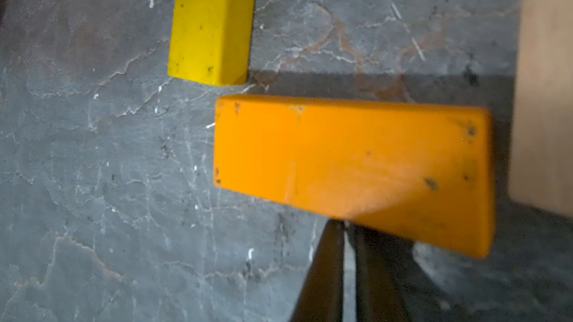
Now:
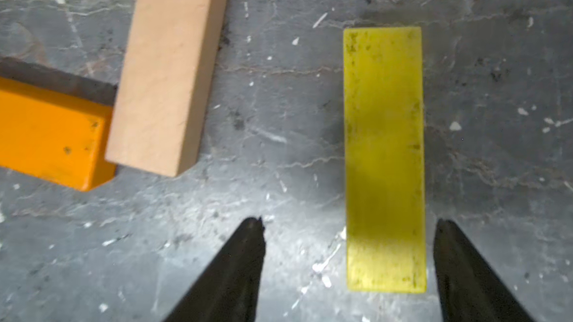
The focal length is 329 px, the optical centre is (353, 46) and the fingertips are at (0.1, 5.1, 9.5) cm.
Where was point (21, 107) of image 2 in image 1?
[343, 125]
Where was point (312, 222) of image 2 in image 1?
out of view
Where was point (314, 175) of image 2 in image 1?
out of view
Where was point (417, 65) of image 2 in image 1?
out of view
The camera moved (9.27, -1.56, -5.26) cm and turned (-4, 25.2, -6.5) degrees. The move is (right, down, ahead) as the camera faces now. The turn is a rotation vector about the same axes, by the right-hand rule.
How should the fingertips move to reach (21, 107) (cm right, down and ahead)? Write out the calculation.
Match in image 1: (343, 125)
Lens distortion: small
With the camera's turn undone = (343, 125) rotated by (4, -25.2, 6.5) degrees = (178, 98)
Disparity in x = 178 - 21 = 157 px
Pixels from centre = 178 - 353 = -175 px
Depth = (focal length × move right - pixels from centre × move ahead) / disparity = (329 × 9.27 - (-175) × (-5.26)) / 157 = (3049.83 - 920.5) / 157 = 2129.33 / 157 = 13.6 cm
Right of the camera ≈ -13.7 cm
Down from the camera ≈ 2.3 cm
Offset = (right, down, depth) - fingertips = (-13.7, 2.3, 13.6) - (0.1, 5.1, 9.5) = (-13.8, -2.8, 4.1) cm
Is that point where the fingertips would close? no
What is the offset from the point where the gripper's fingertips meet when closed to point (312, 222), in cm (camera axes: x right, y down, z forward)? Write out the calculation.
Match in image 1: out of view, so can't triangulate
Estimated depth ≈ 13.6 cm
Right of the camera ≈ -1.7 cm
Down from the camera ≈ 6.8 cm
Offset = (right, down, depth) - fingertips = (-1.7, 6.8, 13.6) - (0.1, 5.1, 9.5) = (-1.8, 1.7, 4.1) cm
Is that point where the fingertips would close? no
